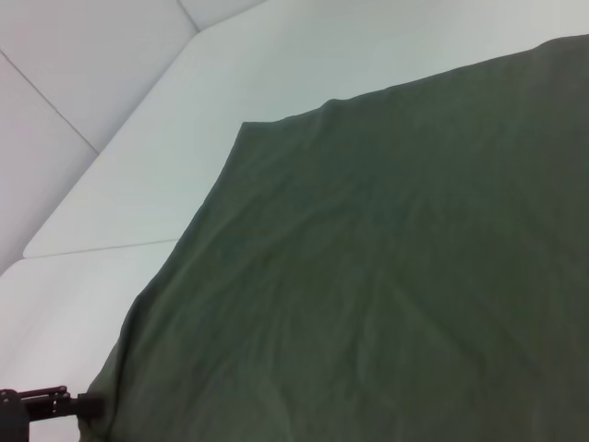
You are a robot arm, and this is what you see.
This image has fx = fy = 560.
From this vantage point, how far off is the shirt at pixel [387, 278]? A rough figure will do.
The camera sees the shirt at pixel [387, 278] at a depth of 39 cm.

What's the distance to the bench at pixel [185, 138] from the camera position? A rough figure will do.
By my estimate, the bench at pixel [185, 138] is 79 cm from the camera.

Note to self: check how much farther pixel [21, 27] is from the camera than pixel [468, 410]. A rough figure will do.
From the viewpoint, pixel [21, 27] is farther than pixel [468, 410] by approximately 56 cm.

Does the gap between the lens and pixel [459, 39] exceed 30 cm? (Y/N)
Y.

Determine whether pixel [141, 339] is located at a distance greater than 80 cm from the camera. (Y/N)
N.

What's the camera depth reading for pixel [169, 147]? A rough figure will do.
From the lens, pixel [169, 147] is about 81 cm away.

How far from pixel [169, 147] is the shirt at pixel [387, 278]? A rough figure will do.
Pixel [169, 147] lies at a distance from the shirt at pixel [387, 278] of about 51 cm.

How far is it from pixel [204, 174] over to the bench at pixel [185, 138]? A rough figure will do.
The actual distance between pixel [204, 174] and the bench at pixel [185, 138] is close to 14 cm.

